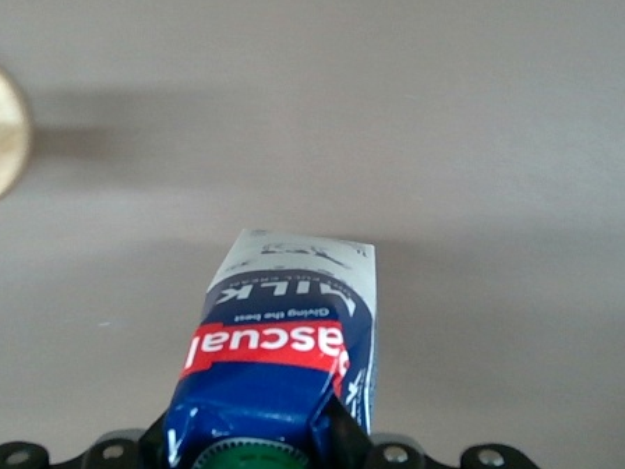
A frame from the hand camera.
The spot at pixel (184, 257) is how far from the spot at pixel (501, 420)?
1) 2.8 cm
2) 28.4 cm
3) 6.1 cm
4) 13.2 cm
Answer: 2) 28.4 cm
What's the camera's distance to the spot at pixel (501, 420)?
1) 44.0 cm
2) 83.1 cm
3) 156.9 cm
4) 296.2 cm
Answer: 1) 44.0 cm
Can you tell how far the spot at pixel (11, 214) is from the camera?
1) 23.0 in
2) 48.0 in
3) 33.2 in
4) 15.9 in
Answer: 4) 15.9 in
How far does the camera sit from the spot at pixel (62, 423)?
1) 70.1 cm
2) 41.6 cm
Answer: 2) 41.6 cm
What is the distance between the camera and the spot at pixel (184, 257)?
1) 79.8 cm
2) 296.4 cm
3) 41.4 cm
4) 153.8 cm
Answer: 3) 41.4 cm
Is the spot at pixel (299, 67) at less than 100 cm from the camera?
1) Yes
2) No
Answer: 1) Yes
